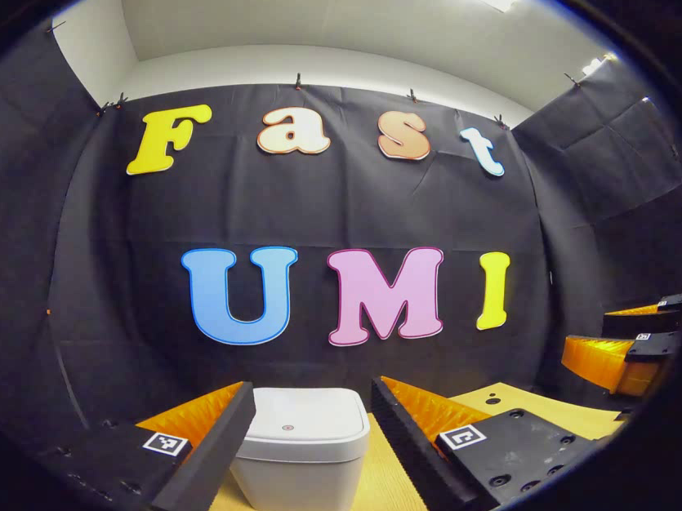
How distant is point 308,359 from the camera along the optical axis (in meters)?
0.687

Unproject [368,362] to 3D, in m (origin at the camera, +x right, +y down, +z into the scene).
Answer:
(0.090, 0.357, 0.713)

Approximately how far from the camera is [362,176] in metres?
0.754

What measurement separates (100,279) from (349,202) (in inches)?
33.40

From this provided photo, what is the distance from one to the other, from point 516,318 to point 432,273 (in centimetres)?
45.3

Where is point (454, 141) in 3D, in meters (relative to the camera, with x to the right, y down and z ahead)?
(0.441, -0.479, 0.829)

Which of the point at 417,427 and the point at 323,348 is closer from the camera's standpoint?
the point at 417,427

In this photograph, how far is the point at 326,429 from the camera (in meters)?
0.267

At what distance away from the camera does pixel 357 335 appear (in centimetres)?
71.0

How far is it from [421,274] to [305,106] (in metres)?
0.734

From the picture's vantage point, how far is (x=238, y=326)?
65.5 cm

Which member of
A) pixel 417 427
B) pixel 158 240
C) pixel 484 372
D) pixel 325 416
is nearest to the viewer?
pixel 417 427

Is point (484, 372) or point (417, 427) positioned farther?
point (484, 372)

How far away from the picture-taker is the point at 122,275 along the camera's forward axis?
0.603 meters

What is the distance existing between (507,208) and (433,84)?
0.768 meters

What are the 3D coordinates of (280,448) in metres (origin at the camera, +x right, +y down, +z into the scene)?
(-0.063, 0.270, 0.230)

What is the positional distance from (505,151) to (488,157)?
13.9cm

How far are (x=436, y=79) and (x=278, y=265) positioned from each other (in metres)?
1.283

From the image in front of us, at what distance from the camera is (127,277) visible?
608 millimetres

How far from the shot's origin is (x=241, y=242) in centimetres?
67.9

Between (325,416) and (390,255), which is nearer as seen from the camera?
(325,416)

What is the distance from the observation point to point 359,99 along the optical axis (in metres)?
0.797

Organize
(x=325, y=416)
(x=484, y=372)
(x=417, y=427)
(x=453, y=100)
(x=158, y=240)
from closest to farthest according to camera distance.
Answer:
1. (x=417, y=427)
2. (x=325, y=416)
3. (x=158, y=240)
4. (x=484, y=372)
5. (x=453, y=100)
